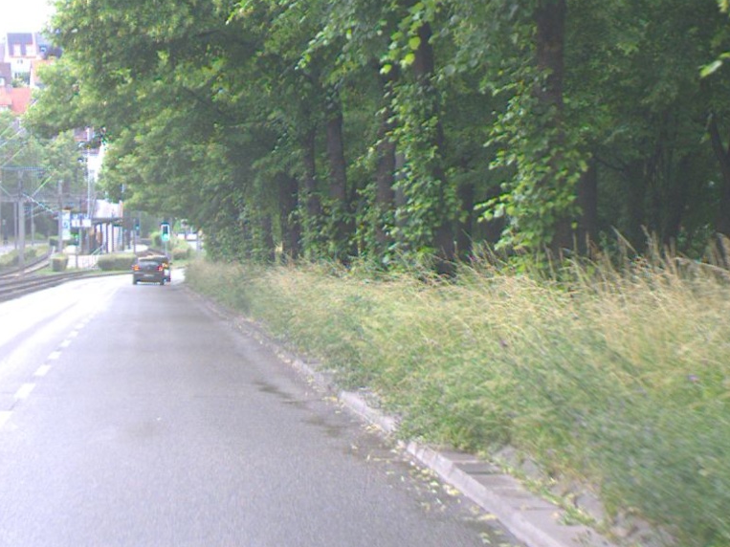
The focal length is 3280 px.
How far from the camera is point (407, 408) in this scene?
88.2ft

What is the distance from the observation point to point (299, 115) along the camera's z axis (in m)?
69.6

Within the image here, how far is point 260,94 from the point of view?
63.4 m

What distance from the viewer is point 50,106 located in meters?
75.6

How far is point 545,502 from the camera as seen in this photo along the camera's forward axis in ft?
58.7

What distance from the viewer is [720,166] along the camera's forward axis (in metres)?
71.8

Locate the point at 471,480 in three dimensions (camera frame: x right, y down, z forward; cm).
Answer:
(68, 131, 2103)

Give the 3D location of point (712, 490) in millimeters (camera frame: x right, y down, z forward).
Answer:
(1263, 786, 12037)

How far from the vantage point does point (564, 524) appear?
16497 millimetres

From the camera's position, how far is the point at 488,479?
774 inches

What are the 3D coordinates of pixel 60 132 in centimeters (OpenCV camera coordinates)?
(-703, -325, 7567)

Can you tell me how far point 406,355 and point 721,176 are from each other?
40954 millimetres

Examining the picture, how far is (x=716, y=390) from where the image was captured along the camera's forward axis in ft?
47.5
